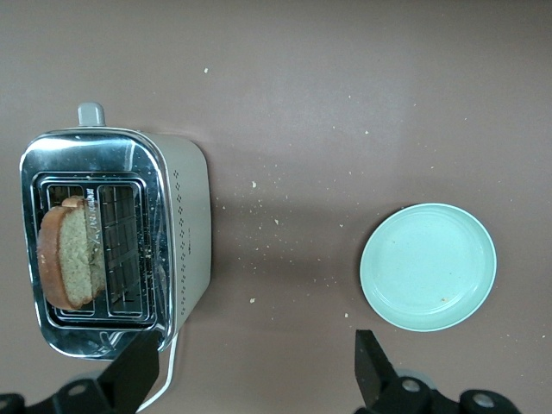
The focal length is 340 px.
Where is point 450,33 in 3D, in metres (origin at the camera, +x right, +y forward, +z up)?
(0.237, 0.456, 0.245)

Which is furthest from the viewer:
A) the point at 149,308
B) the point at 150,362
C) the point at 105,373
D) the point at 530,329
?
the point at 530,329

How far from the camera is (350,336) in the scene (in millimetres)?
538

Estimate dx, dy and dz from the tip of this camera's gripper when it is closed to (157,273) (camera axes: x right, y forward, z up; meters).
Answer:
(-0.114, 0.176, -0.002)

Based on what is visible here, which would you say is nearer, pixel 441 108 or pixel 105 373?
pixel 105 373

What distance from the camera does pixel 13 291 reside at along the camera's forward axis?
21.72 inches

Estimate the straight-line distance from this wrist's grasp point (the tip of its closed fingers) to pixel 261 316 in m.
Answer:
0.390

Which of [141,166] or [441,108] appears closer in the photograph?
[141,166]

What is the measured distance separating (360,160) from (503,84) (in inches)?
8.76

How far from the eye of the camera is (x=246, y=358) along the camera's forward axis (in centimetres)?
55.3

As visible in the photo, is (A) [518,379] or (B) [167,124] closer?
(B) [167,124]

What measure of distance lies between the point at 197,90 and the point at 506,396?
0.687 meters

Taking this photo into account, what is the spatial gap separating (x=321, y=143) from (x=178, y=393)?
1.579ft

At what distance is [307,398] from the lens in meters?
0.561

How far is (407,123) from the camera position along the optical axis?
0.479 meters

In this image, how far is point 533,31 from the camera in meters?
0.451

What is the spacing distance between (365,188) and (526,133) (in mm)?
239

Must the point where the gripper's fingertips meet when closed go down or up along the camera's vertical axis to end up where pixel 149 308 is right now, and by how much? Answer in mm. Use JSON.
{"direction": "down", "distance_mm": 39}

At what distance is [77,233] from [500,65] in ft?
1.862

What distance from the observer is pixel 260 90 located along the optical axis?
0.481 m

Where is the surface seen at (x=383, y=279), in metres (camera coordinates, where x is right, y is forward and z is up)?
(0.160, 0.512, -0.105)

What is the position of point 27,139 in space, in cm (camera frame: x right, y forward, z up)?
(-38.6, 50.7, 11.0)

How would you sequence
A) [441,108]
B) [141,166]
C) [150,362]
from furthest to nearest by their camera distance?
1. [441,108]
2. [141,166]
3. [150,362]

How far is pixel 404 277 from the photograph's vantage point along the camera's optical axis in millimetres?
511

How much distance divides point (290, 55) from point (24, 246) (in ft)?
1.691

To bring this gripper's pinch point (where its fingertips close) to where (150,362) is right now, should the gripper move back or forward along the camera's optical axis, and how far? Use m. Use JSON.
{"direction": "back", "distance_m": 0.022}

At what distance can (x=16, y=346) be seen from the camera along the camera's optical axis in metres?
0.569
